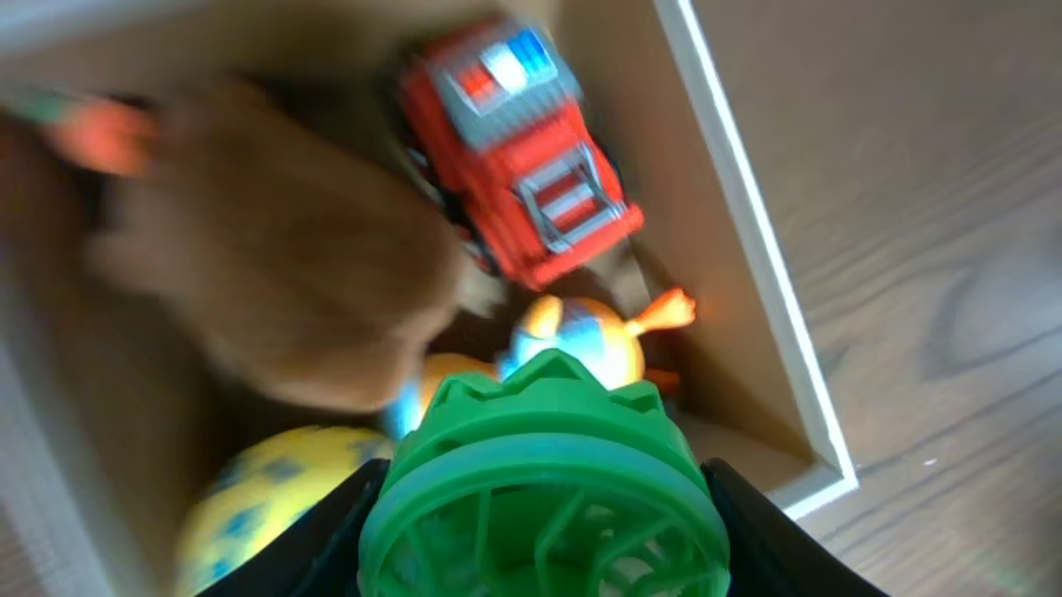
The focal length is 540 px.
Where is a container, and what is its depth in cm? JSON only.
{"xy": [120, 423], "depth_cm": 14.3}
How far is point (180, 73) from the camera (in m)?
0.15
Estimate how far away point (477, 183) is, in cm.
18.0
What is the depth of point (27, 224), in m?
0.13
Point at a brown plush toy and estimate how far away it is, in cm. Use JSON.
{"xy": [292, 249], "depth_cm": 15.7}
